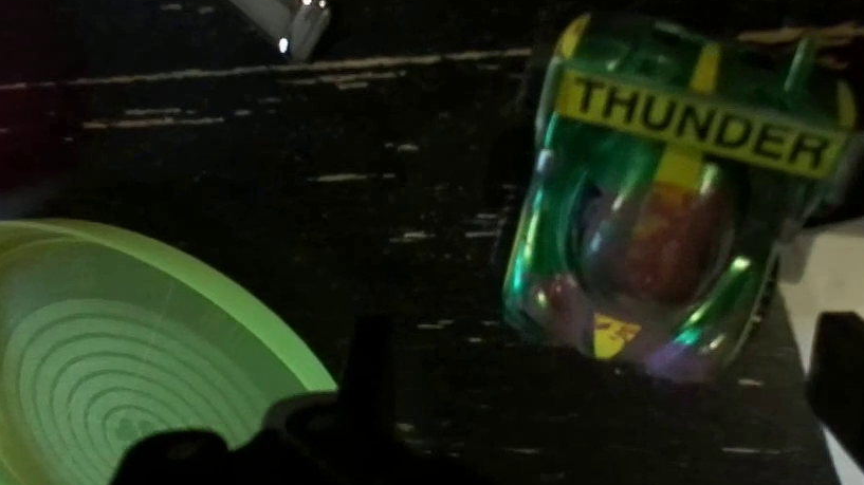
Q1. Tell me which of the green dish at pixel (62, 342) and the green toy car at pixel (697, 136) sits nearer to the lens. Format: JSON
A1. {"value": "green toy car"}

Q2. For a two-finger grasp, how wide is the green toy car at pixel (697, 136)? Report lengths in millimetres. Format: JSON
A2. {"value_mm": 47}

